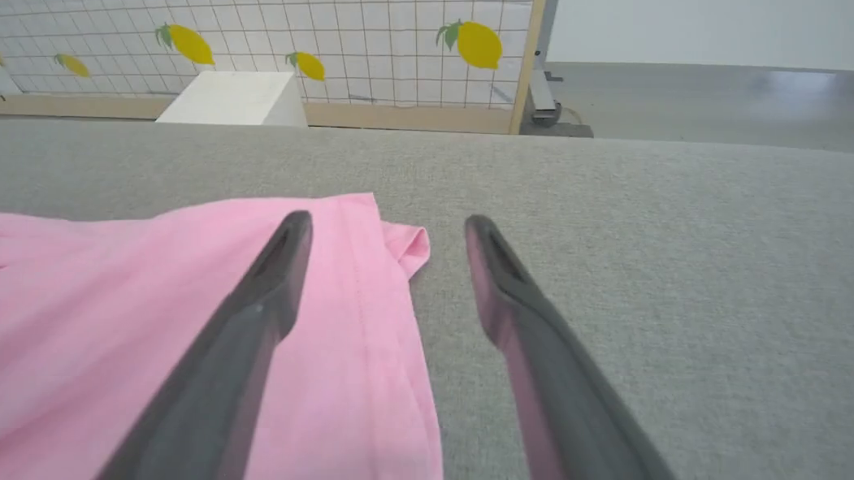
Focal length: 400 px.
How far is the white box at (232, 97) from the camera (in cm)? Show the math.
Real span ≈ 25.3 cm
Edges: (177, 96), (301, 99)
Span in the image = √((301 - 177)² + (99 - 96)²) = 124 px
Depth = focal length · real span / span in the image = 400 · 25.3 / 124 = 81.6 cm
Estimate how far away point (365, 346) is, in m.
0.165
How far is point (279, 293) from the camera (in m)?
0.081
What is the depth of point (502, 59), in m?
0.739
